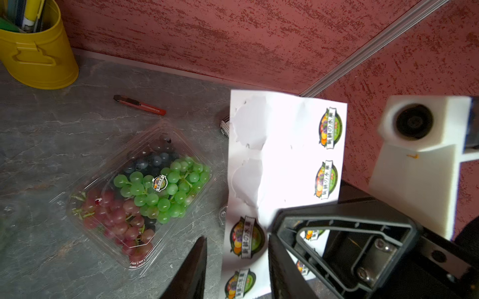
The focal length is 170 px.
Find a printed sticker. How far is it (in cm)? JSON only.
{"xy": [246, 236], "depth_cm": 9.2}
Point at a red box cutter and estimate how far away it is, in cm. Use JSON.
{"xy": [139, 105], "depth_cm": 37.3}
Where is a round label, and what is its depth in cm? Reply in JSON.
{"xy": [159, 182], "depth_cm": 26.4}
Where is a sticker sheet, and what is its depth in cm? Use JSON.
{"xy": [284, 145], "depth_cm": 8.6}
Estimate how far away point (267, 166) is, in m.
0.085
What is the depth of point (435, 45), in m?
0.469
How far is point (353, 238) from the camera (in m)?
0.112
